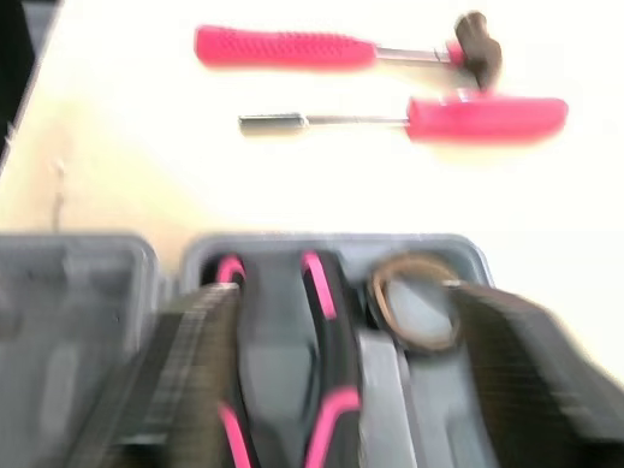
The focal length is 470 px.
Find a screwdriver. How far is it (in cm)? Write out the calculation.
Location: (485, 118)
Edge pixels: (239, 119), (565, 119)
Span in pixels = 565 - 239 = 326 px
True span ~ 16.4 cm
Depth = focal length * true span / span in pixels = 470 * 16.4 / 326 = 23.6 cm
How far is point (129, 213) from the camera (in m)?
0.201
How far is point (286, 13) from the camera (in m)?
0.284
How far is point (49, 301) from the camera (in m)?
0.172
